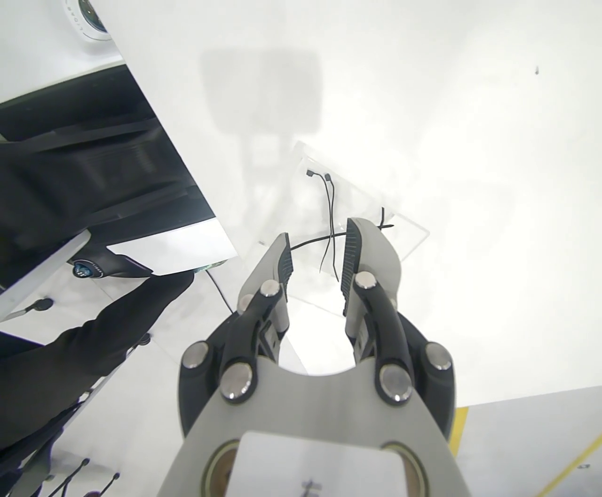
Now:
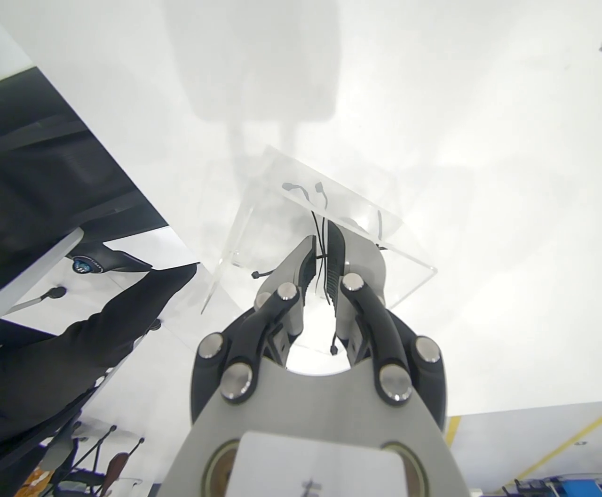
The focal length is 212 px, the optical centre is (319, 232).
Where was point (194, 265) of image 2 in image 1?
[193, 272]
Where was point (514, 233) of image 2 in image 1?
[492, 211]
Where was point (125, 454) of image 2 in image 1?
[96, 493]
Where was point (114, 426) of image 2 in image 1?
[87, 460]
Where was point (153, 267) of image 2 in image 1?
[153, 272]
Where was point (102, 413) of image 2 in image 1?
[74, 445]
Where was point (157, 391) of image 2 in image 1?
[138, 417]
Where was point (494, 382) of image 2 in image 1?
[487, 365]
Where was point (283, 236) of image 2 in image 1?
[308, 211]
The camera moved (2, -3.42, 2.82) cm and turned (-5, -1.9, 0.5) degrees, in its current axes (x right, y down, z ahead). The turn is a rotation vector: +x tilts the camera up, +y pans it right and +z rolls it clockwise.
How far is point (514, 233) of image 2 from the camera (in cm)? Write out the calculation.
Match in image 1: (492, 211)
Lens distortion: small
Without the rotation = (492, 211) rotated by (5, 1.9, -0.5) degrees = (506, 190)
Disparity in y = 190 - 233 = -43 px
Pixels from centre = 190 - 232 = -42 px
Depth = (focal length · move down - pixels from centre · move ahead) / disparity = (212 · (-3.42) - (-42) · 2.82) / (-43) = (-725.04 - (-118.44)) / (-43) = -606.6 / (-43) = 14.1 cm
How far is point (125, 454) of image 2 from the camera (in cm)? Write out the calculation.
Match in image 1: (96, 493)
Lens distortion: too large to triangulate
Depth ≈ 227.9 cm
